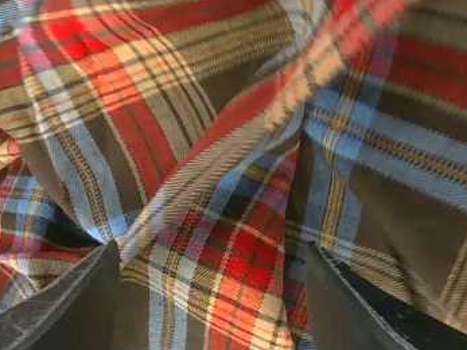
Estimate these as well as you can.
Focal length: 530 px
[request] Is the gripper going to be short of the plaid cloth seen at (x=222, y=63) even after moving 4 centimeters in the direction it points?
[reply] Yes
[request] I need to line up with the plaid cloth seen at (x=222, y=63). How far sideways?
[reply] Right 0.4 centimeters
